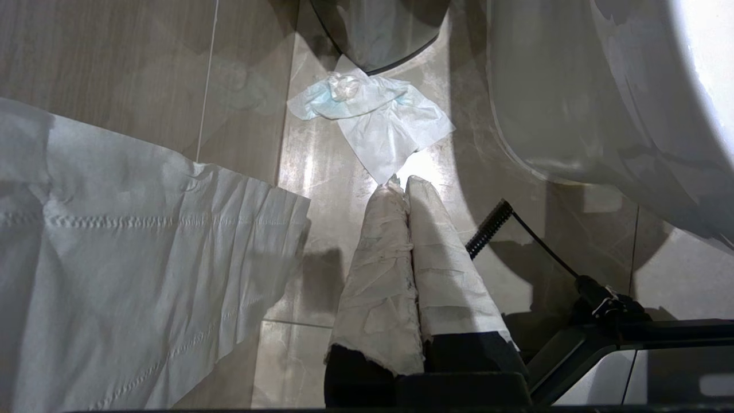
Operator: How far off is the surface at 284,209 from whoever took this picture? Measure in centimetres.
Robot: Approx. 27.9 cm
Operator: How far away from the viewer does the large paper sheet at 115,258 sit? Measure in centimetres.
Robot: Approx. 10.6 cm
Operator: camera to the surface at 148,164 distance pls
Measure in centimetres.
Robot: Approx. 11.5 cm
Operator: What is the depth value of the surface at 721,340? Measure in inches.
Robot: Approx. 14.8 in
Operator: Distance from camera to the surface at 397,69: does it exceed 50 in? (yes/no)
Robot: No
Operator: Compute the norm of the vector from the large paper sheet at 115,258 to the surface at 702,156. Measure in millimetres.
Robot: Approx. 304 mm
